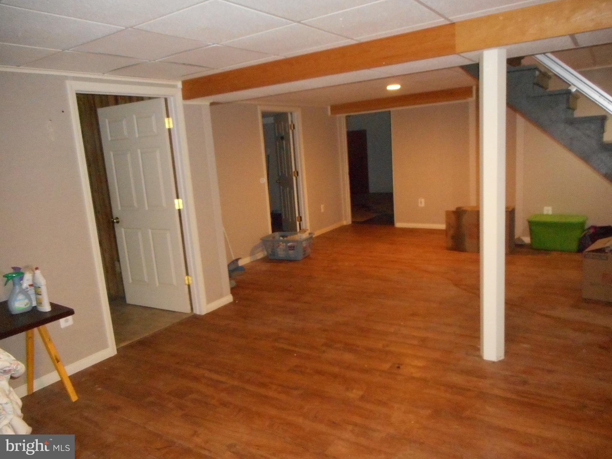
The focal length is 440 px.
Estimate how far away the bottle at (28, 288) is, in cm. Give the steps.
Edge pixels: (29, 266), (32, 306)
True size ≈ 24.7 cm
Apparent size = √((32 - 29)² + (306 - 266)²) = 40 px
Depth = focal length × true size / apparent size = 440 × 24.7 / 40 = 271.7 cm
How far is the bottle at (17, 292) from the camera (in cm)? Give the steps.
Edge pixels: (12, 272), (22, 313)
True size ≈ 25.4 cm
Apparent size = √((22 - 12)² + (313 - 272)²) = 42 px
Depth = focal length × true size / apparent size = 440 × 25.4 / 42 = 266.1 cm
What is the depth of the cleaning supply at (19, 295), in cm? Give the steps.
Edge pixels: (11, 272), (22, 313)
True size ≈ 25.4 cm
Apparent size = √((22 - 11)² + (313 - 272)²) = 42 px
Depth = focal length × true size / apparent size = 440 × 25.4 / 42 = 266.1 cm
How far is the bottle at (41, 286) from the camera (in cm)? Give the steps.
Edge pixels: (35, 267), (44, 311)
True size ≈ 27.1 cm
Apparent size = √((44 - 35)² + (311 - 267)²) = 45 px
Depth = focal length × true size / apparent size = 440 × 27.1 / 45 = 265.0 cm
